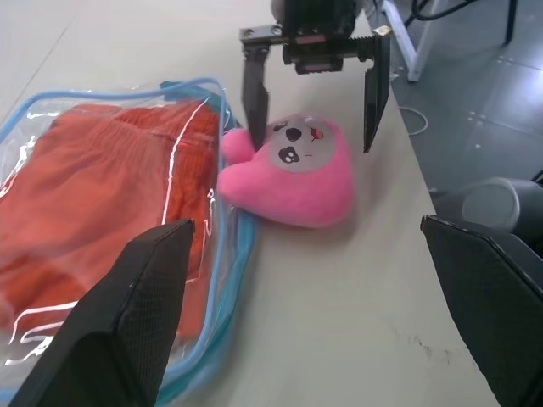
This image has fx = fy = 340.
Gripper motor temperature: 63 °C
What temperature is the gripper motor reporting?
The gripper motor is reporting 63 °C.

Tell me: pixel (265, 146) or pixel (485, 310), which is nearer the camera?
pixel (485, 310)

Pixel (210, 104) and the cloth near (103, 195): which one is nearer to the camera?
cloth near (103, 195)

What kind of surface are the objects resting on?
A pale tabletop

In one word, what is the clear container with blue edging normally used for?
Storage

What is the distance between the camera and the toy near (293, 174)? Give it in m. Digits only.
0.223

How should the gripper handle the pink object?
Close the jaws gently around its soft body so it isn't squashed too hard.

